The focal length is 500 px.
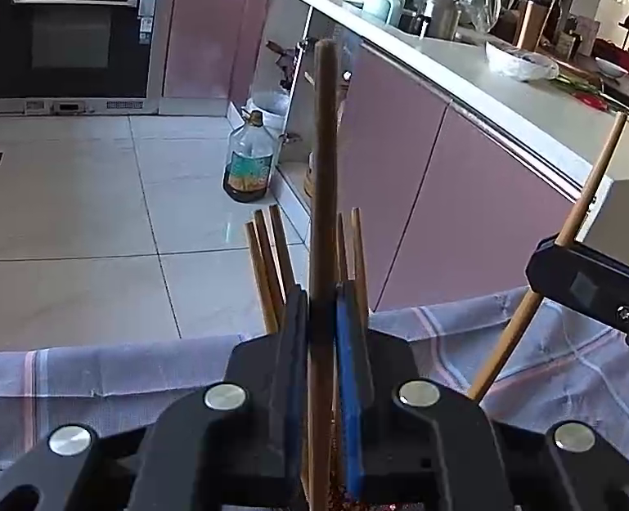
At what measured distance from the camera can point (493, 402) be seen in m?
0.390

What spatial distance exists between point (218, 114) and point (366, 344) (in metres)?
2.459

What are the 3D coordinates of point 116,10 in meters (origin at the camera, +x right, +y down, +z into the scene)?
(-0.870, -1.030, 1.868)

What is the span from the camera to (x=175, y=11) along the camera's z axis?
1.973 meters

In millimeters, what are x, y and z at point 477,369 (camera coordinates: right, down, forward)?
(143, 105, 427)

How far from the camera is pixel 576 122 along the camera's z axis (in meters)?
0.884

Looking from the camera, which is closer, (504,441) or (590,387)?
(504,441)

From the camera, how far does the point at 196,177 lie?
6.363ft

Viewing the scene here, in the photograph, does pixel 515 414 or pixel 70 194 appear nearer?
pixel 515 414

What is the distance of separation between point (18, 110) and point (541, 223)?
2.187 metres

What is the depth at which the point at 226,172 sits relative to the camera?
1865mm

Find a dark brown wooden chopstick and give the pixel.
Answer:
[322, 164]

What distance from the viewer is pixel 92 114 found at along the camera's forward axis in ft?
7.032

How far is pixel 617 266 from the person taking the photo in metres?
0.157

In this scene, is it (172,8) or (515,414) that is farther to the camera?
(172,8)

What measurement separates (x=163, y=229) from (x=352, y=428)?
1.655 metres

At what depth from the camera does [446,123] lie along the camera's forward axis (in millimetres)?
1008

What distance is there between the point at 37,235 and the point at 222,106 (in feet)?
4.046
